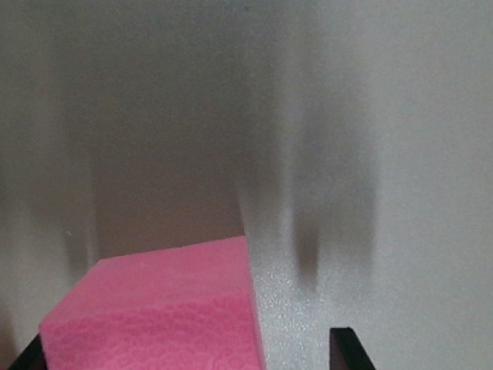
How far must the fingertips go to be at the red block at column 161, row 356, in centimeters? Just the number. 4
